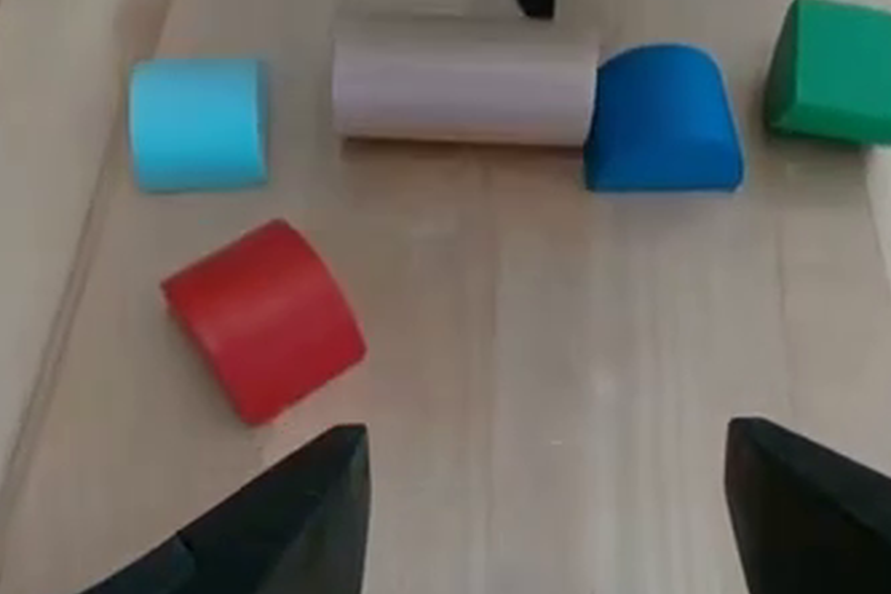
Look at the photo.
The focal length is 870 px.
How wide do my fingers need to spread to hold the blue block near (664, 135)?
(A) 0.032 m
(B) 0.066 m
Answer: A
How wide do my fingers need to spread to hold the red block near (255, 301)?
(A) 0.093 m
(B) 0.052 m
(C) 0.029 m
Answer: C
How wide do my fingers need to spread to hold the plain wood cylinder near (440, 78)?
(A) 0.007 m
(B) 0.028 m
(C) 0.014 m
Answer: B
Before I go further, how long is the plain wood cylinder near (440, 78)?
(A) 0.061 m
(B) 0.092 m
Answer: A
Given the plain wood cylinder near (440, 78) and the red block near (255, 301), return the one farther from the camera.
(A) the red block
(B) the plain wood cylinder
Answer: B
